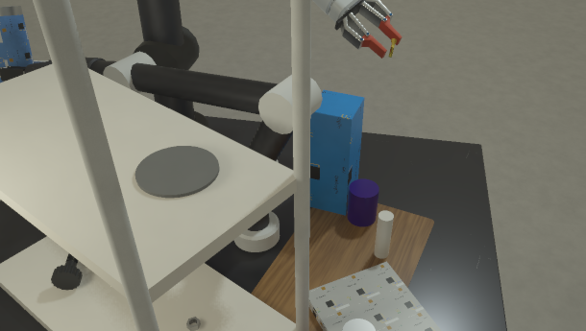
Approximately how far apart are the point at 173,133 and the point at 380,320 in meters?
0.377

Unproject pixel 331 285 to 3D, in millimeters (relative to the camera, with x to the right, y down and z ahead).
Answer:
(58, 178, 790)

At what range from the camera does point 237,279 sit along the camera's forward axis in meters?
0.822

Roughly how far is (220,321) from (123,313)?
5.34 inches

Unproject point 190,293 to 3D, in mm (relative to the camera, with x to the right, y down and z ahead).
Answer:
(-146, 184, 781)

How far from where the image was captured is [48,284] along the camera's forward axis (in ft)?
2.625

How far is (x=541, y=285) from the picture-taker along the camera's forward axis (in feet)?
5.956

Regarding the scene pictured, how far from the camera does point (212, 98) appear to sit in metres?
0.753

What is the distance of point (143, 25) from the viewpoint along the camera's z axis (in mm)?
963

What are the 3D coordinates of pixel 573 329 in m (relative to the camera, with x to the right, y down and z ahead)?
(0.901, 0.529, 1.667)

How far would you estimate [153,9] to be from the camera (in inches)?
36.76

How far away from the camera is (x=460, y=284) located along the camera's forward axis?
804 millimetres

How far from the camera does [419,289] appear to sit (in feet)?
2.621

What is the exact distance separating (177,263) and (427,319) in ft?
1.357

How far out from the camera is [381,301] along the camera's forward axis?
2.504 ft
